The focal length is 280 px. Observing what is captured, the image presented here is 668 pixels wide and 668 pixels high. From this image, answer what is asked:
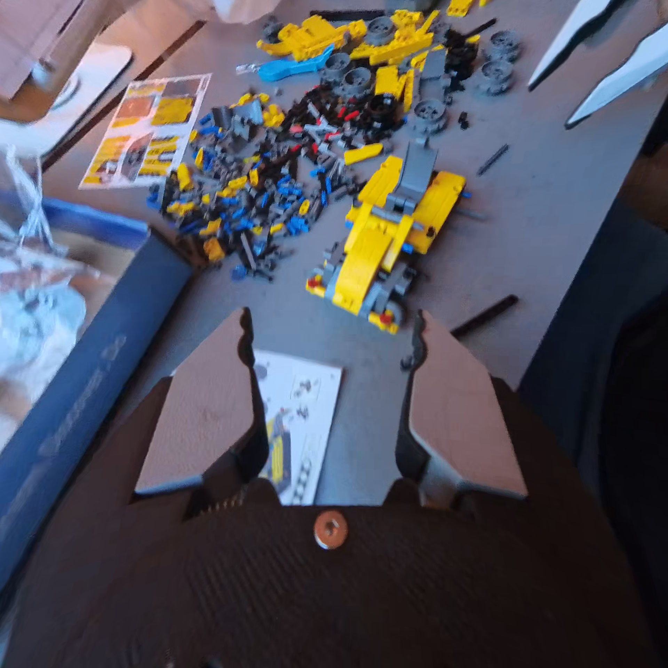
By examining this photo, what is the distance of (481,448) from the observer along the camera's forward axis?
0.068 m

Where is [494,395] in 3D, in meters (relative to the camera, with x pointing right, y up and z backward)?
(0.047, -0.018, -0.082)

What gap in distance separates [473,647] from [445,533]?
1.4 cm

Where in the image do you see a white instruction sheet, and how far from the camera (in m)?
[303, 408], 0.215 m

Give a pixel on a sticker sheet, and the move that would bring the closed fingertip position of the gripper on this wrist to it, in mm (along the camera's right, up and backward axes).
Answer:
[152, 129], offset (-230, 244, -203)

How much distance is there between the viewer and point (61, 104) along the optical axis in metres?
0.397

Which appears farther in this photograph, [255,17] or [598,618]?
[255,17]

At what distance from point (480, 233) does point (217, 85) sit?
0.386 meters

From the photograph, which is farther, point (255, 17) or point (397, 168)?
point (255, 17)

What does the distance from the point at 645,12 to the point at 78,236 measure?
651mm

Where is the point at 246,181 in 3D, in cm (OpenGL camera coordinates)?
(-9.1, 15.8, -28.9)

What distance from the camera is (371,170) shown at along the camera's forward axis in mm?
282

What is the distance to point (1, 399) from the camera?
24.2cm

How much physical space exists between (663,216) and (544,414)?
3.791 ft

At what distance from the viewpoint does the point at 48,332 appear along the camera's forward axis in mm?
246

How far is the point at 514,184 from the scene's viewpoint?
253 mm

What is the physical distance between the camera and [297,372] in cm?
22.5

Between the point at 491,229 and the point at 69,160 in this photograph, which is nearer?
the point at 491,229

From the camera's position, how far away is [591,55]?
0.945 ft

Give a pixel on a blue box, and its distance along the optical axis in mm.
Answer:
(90, 361), 201 mm
